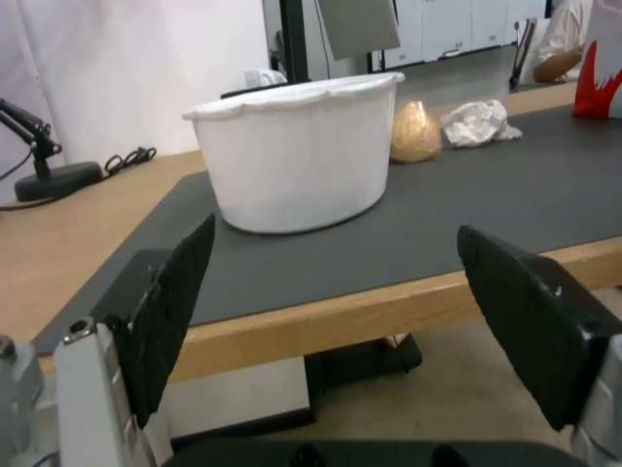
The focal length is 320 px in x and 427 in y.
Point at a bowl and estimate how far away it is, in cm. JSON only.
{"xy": [299, 159], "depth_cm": 25.6}
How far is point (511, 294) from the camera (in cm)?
9.4
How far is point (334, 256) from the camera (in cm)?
24.9
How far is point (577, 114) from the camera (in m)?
0.520
